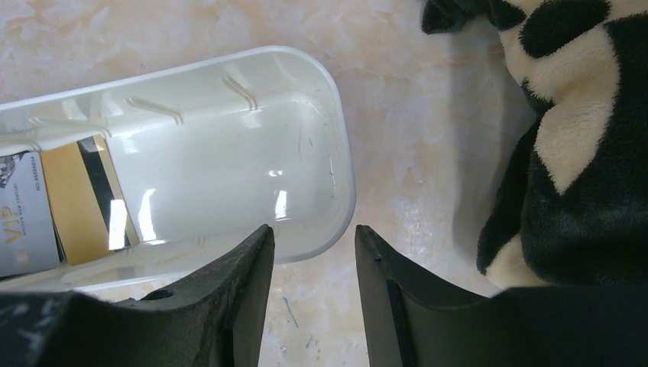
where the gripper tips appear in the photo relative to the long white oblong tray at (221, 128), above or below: below
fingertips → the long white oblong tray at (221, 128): 13 cm
